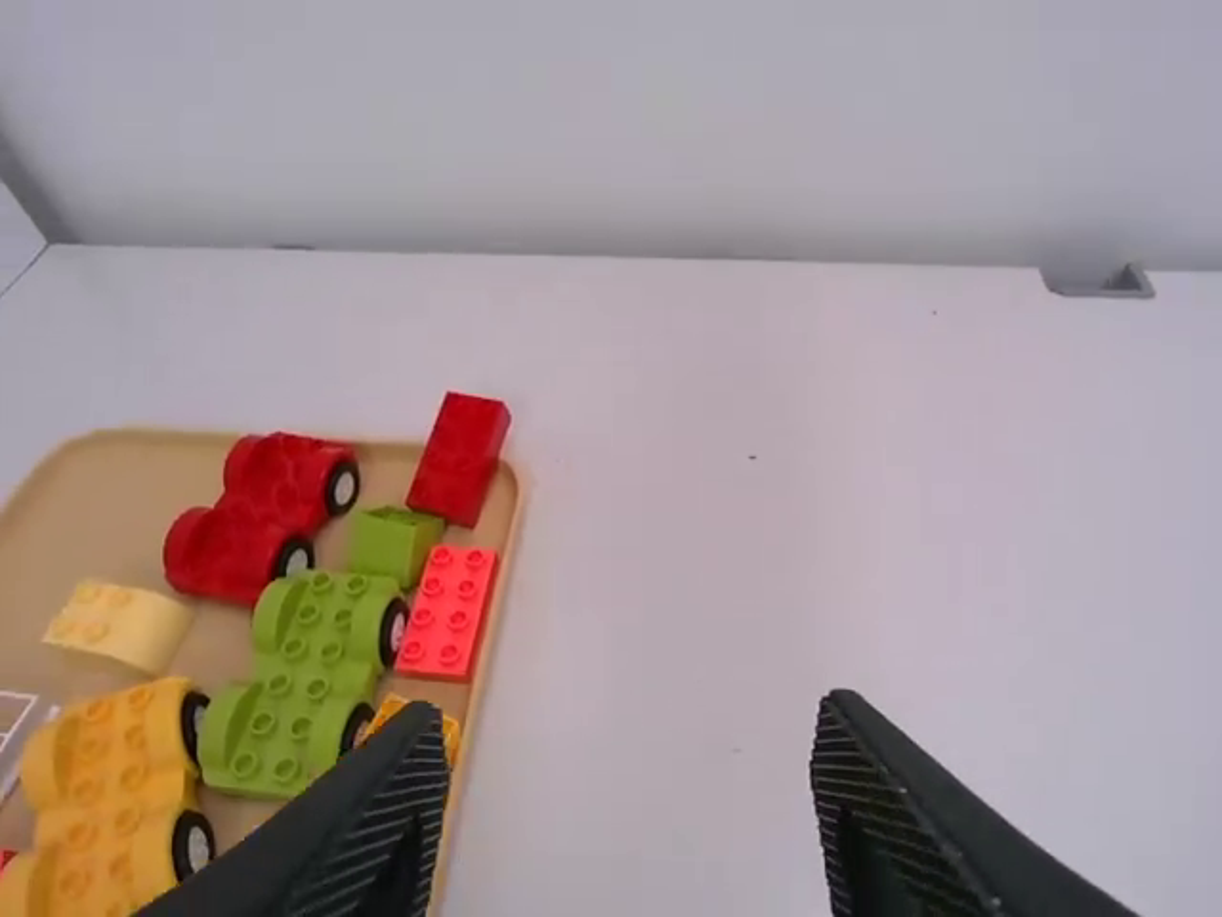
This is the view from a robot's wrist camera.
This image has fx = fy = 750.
Query: Sliding the pale yellow block near <121, 623> toward the red brick near <461, 461>? Push it right or left, as the camera sees it?
Result: right
Query: If the photo is revealed on screen with a downward wipe, which of the pale yellow block near <121, 623> or the red brick near <461, 461> shows up first?
Result: the red brick
Query: Sweeping your eyes across the image from left to right, which do you reach first, the red brick near <461, 461> or the pale yellow block near <121, 623>?
Result: the pale yellow block
